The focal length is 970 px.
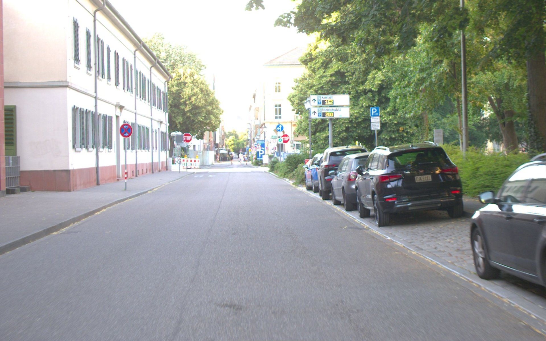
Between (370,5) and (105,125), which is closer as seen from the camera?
(370,5)

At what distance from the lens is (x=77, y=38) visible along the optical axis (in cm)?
3693

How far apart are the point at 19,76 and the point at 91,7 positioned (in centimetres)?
525

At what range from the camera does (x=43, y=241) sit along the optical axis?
1802 cm

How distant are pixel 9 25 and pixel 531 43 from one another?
17.8m

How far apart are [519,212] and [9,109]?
80.3 ft

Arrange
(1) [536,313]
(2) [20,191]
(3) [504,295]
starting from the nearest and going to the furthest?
(1) [536,313], (3) [504,295], (2) [20,191]

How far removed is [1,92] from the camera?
30872mm

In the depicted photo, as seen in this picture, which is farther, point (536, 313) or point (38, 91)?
point (38, 91)

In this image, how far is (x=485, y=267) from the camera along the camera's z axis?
11682mm

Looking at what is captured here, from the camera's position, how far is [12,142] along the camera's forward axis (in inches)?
1267

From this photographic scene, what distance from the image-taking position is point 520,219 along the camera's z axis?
1008 centimetres

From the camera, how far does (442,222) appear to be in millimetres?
19649

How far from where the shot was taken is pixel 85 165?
125 feet

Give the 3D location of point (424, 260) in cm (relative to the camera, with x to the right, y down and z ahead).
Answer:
(220, 134, 1397)

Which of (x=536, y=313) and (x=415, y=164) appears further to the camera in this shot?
(x=415, y=164)

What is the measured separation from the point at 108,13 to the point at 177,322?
38.1m

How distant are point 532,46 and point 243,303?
1414cm

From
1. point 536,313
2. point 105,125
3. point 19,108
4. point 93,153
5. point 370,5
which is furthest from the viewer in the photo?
point 105,125

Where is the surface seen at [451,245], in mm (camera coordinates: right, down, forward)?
(2892, 1246, 15625)

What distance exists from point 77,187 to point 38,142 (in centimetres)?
221

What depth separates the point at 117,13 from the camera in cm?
4720

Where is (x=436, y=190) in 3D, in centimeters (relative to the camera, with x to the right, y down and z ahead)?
(332, 47, 1961)
